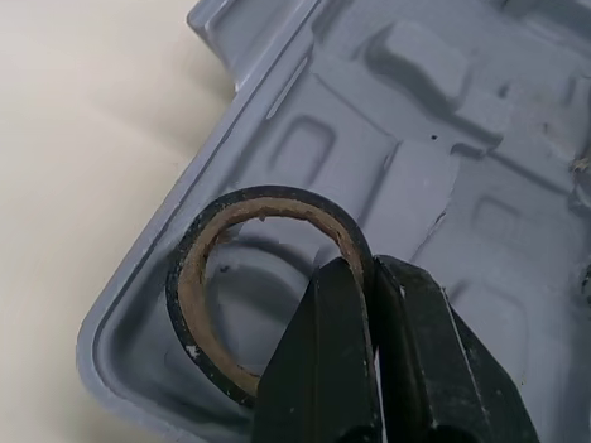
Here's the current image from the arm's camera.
Operator: Of the point at (x=464, y=218) and the point at (x=398, y=355), is the latter farther from the camera?
(A) Yes (B) No
Robot: B
Operator: Is the camera more than 0.3 meters away from the point at (x=274, y=125)?
(A) Yes (B) No
Robot: B
Operator: Estimate depth: the point at (x=500, y=292).
(A) 0.075 meters (B) 0.133 meters (C) 0.237 meters
Robot: B
